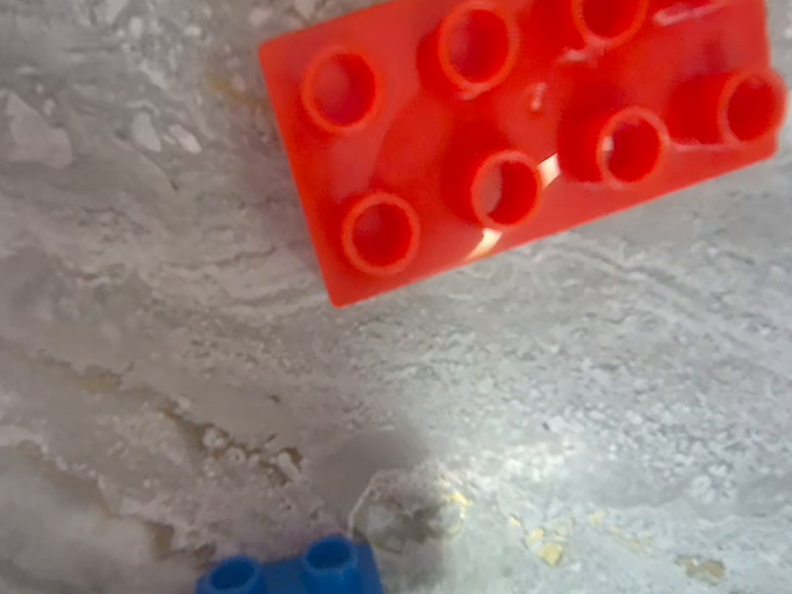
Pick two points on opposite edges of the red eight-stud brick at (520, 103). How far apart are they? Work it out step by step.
True size: about 6.3 cm
Edge pixels: (293, 177), (766, 25)
Size in the image = sqrt((766 - 293)^2 + (177 - 25)^2) = 497 px
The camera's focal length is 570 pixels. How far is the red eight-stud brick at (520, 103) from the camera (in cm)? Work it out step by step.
Distance from the camera = focal length * true size / size in the image = 570 * 6.3 / 497 = 7.2 cm
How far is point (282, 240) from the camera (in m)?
0.09
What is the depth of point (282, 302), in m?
0.09
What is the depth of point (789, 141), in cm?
9.7
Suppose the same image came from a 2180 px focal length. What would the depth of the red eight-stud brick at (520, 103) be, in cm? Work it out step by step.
Distance from the camera = focal length * true size / size in the image = 2180 * 6.3 / 497 = 27.6 cm
